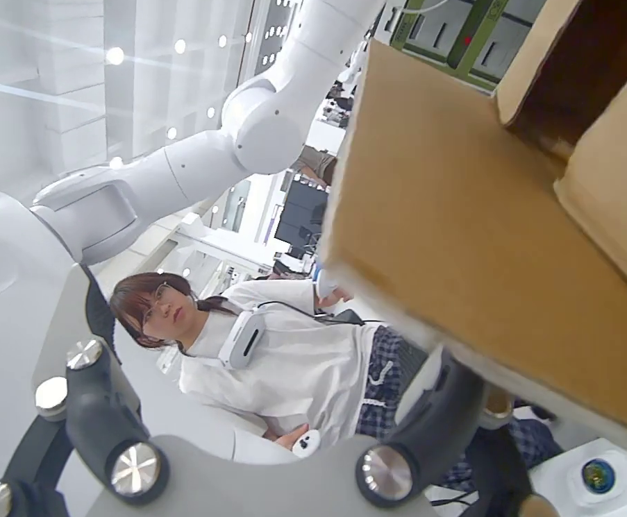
measured depth of pixel 166,319 - 88.5 centimetres.
pixel 491,452 distance to camera - 7.9 centimetres.
foreground pick, pixel 1,500 vs pixel 372,354 - Pixel 1,500.
nearer the camera, pixel 252,419 or pixel 119,218 - Pixel 119,218.
pixel 188,383 camera range - 93.6 centimetres.
Distance (pixel 1,500, pixel 491,452) - 10.3 centimetres.
